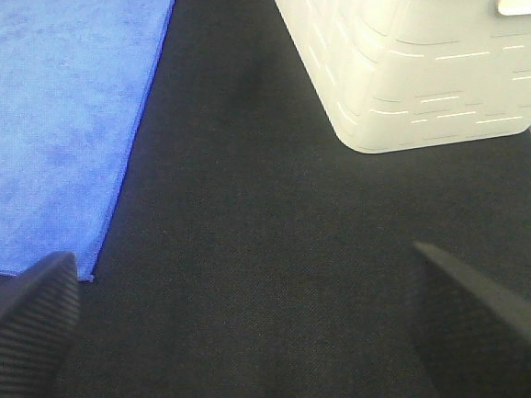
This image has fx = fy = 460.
In a straight line, how far is the bin near <402, 59> from the fingertips?
Options: 175 mm | 285 mm | 466 mm
Answer:
285 mm
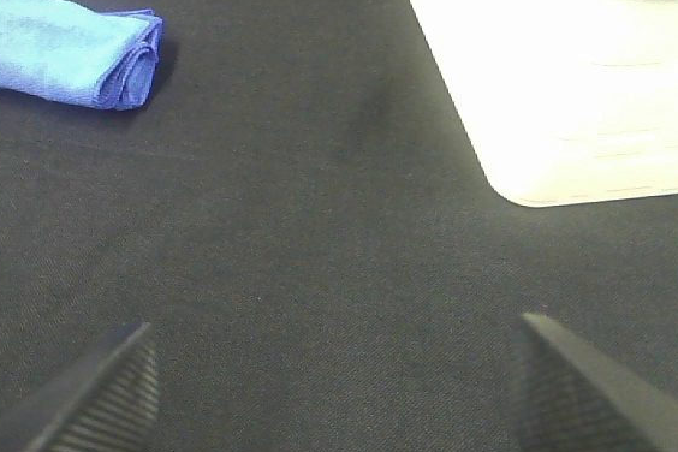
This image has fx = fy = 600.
In a straight line, how far is the white container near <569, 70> from the fingertips?
Options: 656 mm | 285 mm | 432 mm
Answer:
285 mm
